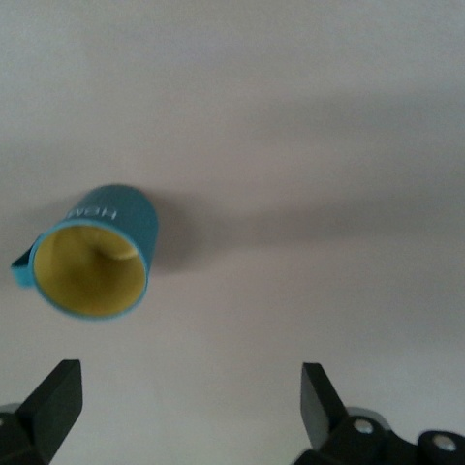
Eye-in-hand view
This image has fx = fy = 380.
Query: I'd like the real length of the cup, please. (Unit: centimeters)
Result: 11.5 centimetres.
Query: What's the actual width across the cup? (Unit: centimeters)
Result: 7.9 centimetres.
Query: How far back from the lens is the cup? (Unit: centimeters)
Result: 34.9 centimetres.
